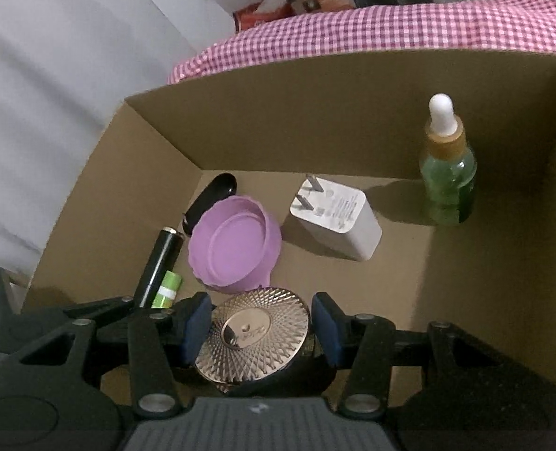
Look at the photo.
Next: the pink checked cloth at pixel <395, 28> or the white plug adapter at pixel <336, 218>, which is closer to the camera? The white plug adapter
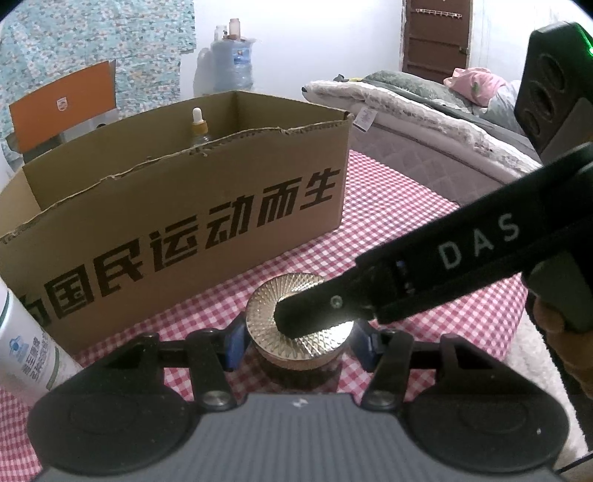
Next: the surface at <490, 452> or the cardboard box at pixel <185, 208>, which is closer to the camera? The surface at <490, 452>
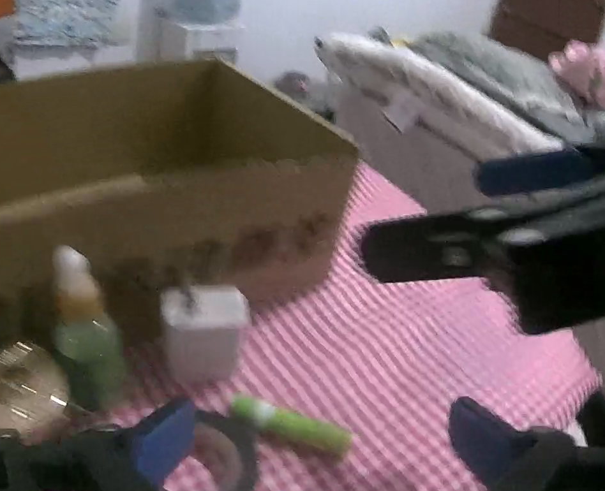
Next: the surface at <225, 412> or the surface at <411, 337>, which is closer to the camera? The surface at <225, 412>
